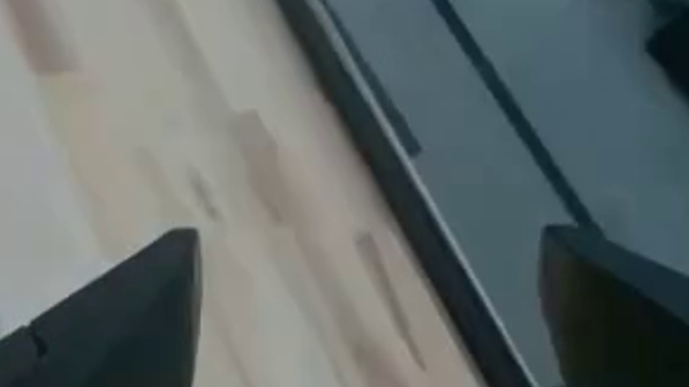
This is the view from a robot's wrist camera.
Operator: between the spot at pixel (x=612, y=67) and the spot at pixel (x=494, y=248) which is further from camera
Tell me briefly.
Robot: Farther: the spot at pixel (x=612, y=67)
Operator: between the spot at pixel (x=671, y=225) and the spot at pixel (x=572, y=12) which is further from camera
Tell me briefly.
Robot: Farther: the spot at pixel (x=572, y=12)
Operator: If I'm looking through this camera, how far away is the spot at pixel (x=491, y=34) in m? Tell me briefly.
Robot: Looks like 2.38 metres.
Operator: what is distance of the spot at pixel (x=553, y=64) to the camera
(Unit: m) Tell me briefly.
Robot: About 2.46 metres.
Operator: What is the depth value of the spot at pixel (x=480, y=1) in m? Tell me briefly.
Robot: Approximately 2.44 metres.
